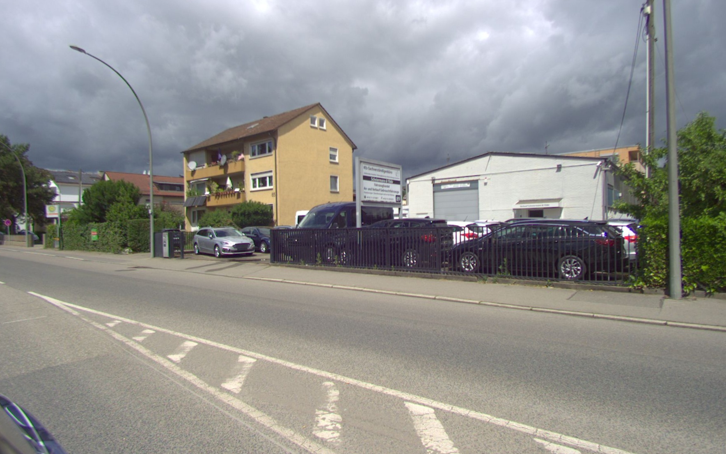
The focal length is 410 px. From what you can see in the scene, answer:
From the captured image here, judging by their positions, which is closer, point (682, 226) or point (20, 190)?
point (682, 226)

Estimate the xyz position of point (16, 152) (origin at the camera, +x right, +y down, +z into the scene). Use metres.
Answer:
(-39.08, -8.19, 45.48)

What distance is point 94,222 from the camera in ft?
91.1

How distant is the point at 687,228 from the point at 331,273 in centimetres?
911

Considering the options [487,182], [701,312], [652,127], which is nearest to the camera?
[701,312]

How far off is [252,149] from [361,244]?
84.2 feet

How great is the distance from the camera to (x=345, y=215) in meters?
17.0

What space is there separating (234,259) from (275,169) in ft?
49.3

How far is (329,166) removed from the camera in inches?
1509

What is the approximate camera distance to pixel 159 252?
69.4ft

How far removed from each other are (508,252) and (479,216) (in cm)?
2261

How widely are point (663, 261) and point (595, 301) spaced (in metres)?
1.68

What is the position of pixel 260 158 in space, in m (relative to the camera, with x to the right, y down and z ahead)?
(-8.77, -5.68, 34.84)

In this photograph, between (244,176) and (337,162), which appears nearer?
(244,176)

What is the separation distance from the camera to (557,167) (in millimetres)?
28589

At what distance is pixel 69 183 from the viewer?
74560 mm

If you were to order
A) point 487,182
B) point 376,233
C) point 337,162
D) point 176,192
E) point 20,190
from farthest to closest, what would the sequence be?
1. point 176,192
2. point 20,190
3. point 337,162
4. point 487,182
5. point 376,233

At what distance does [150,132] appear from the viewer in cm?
2150

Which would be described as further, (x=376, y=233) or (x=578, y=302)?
(x=376, y=233)

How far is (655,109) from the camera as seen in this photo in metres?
9.53

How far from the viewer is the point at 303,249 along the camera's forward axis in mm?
14889

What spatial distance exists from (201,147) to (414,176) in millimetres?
21552

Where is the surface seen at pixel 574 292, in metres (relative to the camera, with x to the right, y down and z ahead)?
(4.43, 1.34, 8.67)
